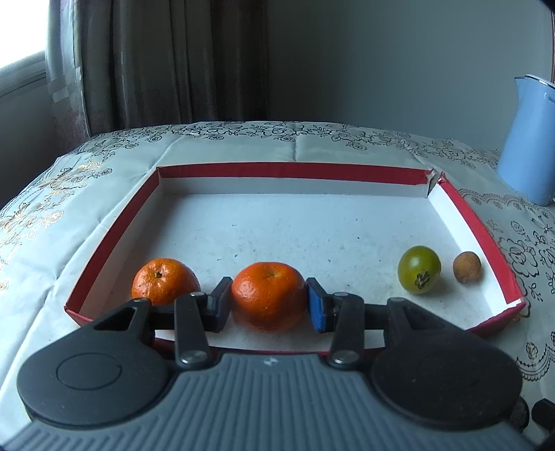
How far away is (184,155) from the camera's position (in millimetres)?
360

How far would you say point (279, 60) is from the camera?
3.310 ft

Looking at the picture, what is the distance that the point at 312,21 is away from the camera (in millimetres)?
843

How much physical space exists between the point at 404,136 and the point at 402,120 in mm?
568

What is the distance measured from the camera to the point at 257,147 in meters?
0.373

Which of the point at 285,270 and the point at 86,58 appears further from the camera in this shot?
the point at 86,58

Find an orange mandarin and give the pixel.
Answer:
(269, 295)

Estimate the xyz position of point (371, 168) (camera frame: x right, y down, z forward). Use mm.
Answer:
(107, -56, 258)

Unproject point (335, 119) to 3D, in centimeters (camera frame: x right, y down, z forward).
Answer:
(28.5, -44.2, 105.1)

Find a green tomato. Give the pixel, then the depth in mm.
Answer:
(419,269), 153 mm

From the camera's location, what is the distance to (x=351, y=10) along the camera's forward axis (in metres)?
0.745

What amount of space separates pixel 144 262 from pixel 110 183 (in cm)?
18.1

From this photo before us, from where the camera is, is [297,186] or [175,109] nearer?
[297,186]

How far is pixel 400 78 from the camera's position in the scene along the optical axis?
2.680 feet

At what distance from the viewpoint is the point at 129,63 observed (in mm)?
491

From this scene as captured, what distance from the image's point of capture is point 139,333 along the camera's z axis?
6.9 cm

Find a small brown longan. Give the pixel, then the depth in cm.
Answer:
[467,266], 15.9 cm

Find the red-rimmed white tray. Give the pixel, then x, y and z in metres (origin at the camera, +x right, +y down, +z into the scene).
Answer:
(291,172), at (0.021, -0.049, 0.261)

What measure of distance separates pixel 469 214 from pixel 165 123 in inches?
30.56

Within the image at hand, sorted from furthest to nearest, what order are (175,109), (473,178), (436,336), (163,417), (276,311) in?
(175,109)
(473,178)
(276,311)
(436,336)
(163,417)

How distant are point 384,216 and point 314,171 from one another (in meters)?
0.085
